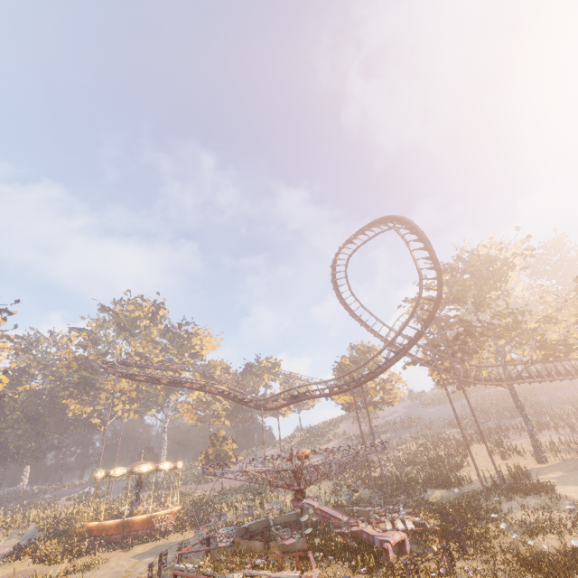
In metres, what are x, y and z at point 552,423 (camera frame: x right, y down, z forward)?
(29.06, 14.81, 31.91)

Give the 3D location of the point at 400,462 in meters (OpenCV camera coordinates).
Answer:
(13.16, 20.51, 34.09)

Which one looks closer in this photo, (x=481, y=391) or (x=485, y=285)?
(x=485, y=285)

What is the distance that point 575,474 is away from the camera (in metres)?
20.0

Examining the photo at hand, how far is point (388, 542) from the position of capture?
36.6 feet

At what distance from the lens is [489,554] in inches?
403

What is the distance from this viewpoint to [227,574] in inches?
375

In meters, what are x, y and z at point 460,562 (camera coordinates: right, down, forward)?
(6.02, 9.62, 10.17)

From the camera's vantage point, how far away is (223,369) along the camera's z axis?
70.9m

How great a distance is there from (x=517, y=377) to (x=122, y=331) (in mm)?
70602

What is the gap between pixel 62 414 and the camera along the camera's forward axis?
226 ft

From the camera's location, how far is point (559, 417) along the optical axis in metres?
34.1

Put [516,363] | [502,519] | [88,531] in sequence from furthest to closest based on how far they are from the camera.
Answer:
[516,363], [88,531], [502,519]

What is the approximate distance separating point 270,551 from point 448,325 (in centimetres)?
2721

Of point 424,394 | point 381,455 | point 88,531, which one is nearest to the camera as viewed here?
point 88,531

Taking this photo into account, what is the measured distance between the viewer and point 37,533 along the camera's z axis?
30250 mm

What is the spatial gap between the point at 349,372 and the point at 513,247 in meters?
21.6

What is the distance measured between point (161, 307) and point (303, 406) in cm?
4291

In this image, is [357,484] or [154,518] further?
[357,484]

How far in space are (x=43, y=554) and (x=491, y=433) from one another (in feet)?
140

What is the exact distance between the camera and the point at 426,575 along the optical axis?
8.64 meters

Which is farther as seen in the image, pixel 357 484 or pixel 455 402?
pixel 455 402

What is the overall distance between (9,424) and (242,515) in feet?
193
